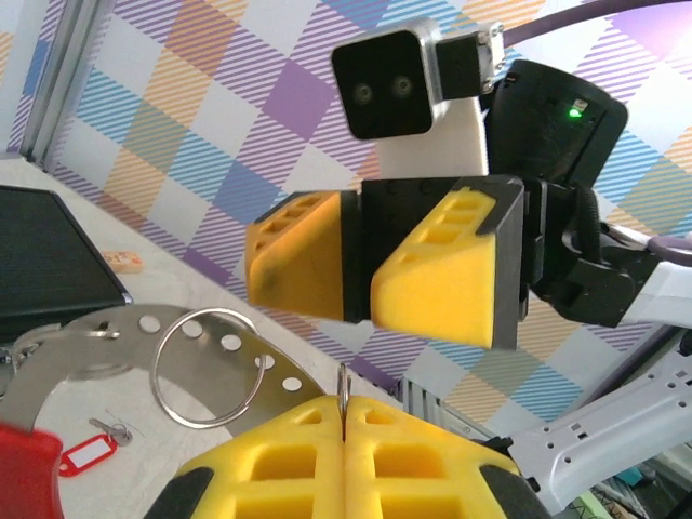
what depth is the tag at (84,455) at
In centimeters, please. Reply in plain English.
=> The distance between the lens and the tag at (84,455) is 34.3 centimeters.
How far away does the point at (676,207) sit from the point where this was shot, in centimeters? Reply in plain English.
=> The point at (676,207) sits 62.0 centimeters from the camera.
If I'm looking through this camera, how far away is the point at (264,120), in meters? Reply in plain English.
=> The range from the camera to the point at (264,120) is 0.661 meters.
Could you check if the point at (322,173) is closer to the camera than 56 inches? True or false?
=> true
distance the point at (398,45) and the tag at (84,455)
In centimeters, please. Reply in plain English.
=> The point at (398,45) and the tag at (84,455) sit about 38.0 centimeters from each other.
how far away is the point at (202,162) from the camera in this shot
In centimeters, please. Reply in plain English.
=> The point at (202,162) appears at a camera distance of 69.5 centimeters.
